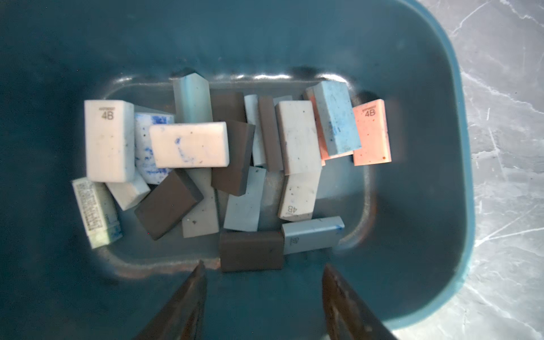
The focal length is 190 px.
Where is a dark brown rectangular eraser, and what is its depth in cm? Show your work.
Location: (250, 250)
Endpoints: (219, 251), (283, 251)
Size in pixels = 283 - 219 = 64 px
Real size ~ 4.4 cm
Distance from the camera = focal length * real size / size in pixels = 190 * 4.4 / 64 = 13.1 cm
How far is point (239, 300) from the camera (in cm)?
11.1
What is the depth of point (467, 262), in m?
0.098
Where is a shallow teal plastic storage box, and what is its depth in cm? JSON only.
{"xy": [427, 205], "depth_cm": 12.0}
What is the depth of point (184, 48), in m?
0.122
